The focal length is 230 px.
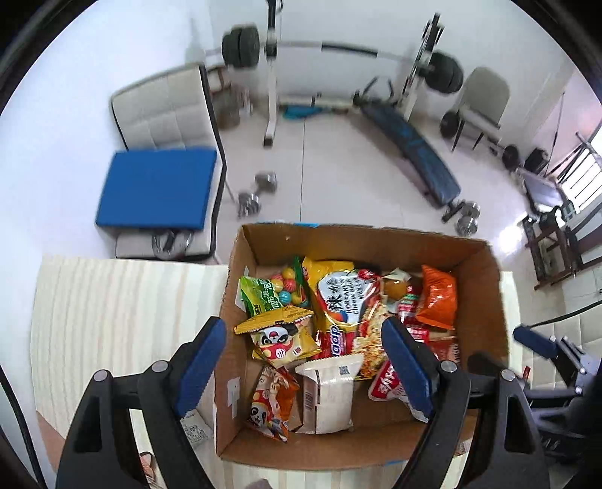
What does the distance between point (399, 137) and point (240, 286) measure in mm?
1486

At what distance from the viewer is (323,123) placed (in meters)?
1.576

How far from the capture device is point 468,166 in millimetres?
1483

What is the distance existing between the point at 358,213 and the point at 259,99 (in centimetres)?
130.6

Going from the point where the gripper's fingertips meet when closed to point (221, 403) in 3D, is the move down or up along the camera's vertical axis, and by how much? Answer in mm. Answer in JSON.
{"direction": "down", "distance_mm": 98}

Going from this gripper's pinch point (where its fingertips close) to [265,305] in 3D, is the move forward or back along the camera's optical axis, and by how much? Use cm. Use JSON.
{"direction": "forward", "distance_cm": 12.2}

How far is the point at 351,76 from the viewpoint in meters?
1.337

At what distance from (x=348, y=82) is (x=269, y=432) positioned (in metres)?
1.962

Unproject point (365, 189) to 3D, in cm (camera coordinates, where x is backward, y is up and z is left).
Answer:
(-132.0, 39.2, -37.5)

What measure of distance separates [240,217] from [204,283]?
93.6cm

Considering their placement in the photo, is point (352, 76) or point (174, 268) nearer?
point (174, 268)

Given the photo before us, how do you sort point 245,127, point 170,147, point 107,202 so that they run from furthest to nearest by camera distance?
point 245,127 > point 170,147 > point 107,202

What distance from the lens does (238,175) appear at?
1.332 meters

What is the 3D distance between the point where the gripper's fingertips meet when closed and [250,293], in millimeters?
129

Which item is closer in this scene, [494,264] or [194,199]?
[494,264]

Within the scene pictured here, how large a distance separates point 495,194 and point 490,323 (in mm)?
1881

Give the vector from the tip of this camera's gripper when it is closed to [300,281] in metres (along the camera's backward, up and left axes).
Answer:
(-0.149, 0.002, 0.003)

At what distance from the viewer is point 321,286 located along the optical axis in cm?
27.2

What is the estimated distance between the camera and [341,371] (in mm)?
218

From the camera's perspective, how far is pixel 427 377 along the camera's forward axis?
6.4 cm

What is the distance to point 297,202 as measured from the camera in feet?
4.130

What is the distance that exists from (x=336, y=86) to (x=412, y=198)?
3.456 ft

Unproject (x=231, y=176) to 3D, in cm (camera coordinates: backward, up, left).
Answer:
(-132.6, 47.8, 43.9)

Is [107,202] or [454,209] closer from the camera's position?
[107,202]

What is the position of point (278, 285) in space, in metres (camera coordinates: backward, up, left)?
(-0.265, -0.037, 0.029)

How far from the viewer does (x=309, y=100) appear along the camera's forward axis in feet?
4.912

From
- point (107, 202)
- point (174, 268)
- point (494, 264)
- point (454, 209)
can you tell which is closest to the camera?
point (494, 264)
